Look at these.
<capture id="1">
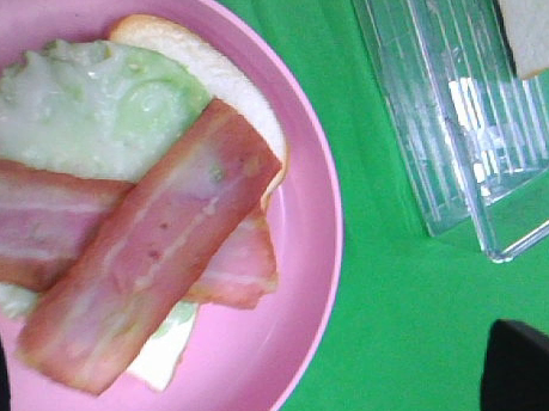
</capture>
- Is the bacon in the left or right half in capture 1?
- Left
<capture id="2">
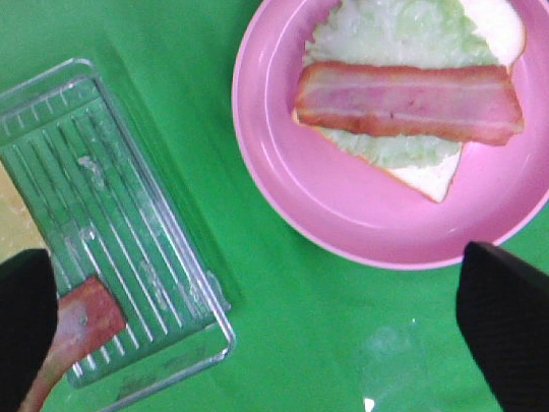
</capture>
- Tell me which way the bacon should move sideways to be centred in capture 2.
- Left
